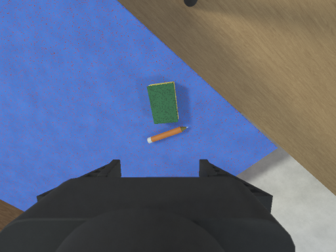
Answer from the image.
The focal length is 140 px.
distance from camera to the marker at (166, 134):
0.44 meters
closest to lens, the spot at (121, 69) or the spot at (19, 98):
The spot at (121, 69)
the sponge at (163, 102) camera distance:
0.38 meters
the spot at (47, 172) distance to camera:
0.59 meters
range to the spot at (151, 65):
0.37 meters
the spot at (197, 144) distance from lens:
0.46 meters
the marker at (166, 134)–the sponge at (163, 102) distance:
0.11 meters
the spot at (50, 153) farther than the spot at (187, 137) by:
0.09 meters
